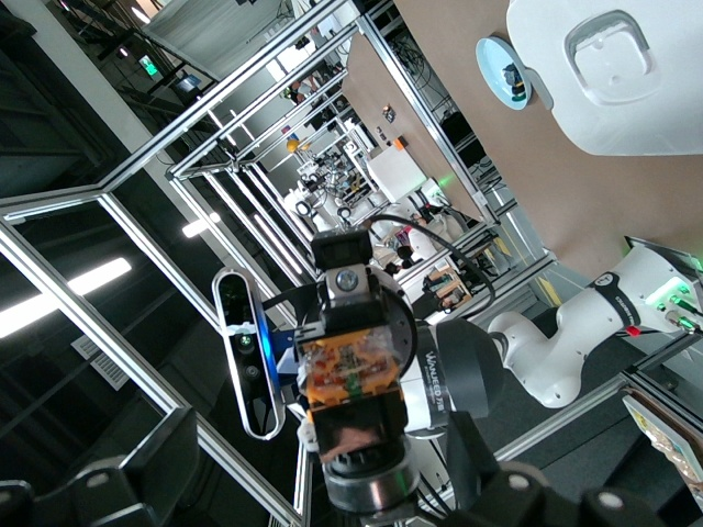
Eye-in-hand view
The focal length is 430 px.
As seen by the hand camera, should the hand move up or down to line up on the switch near (348, 372)?
=> Up.
teleop check: sideways distance from claw to the switch near (348, 372)?
=> Right 1 cm.
